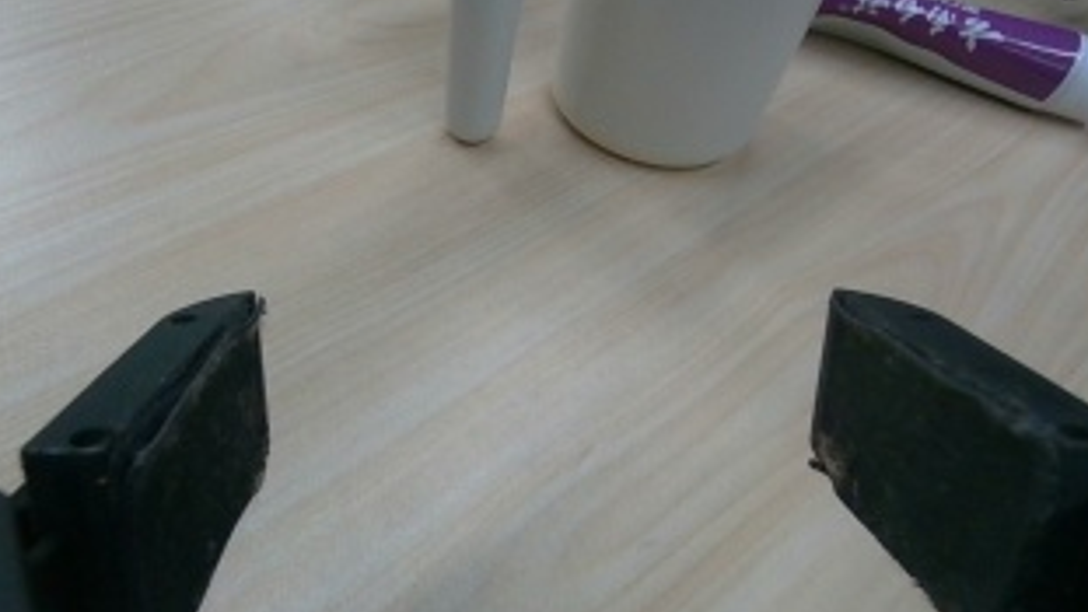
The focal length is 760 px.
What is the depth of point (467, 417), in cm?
17.2
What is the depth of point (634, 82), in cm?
22.1
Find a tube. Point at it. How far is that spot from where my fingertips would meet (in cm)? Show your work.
Where the fingertips would meet: pixel (547, 330), depth ≈ 11.4 cm
Tube: pixel (977, 40), depth ≈ 27.7 cm
Ahead = object depth − fingertip depth = 27.7 − 11.4 = 16.3 cm
Right of the fingertips ≈ 17.2 cm
Down from the fingertips ≈ -9.6 cm
Straight-line distance = √(ahead² + right² + down²) = √(16.3² + 17.2² + (-9.6)²) = 25.6 cm
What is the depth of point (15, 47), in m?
0.242
